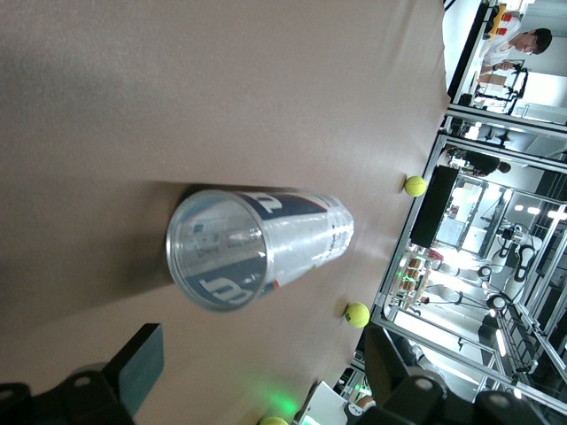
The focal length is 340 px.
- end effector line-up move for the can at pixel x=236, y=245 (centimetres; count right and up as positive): [-2.6, 3.3]
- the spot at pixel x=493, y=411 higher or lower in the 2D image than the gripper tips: lower
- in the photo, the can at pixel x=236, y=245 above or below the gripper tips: above
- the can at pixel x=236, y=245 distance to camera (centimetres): 25.0
